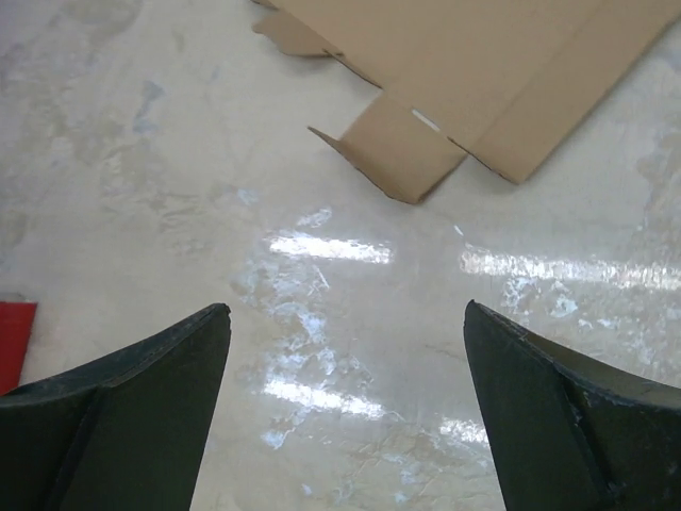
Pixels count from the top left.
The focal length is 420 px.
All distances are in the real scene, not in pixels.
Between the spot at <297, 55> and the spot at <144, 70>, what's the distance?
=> about 188 mm
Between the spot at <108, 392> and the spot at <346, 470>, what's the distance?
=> about 286 mm
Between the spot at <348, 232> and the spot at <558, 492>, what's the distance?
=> about 270 mm
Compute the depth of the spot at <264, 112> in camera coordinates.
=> about 382 mm
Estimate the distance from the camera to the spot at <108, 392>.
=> about 75 mm
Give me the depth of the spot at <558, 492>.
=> about 83 mm
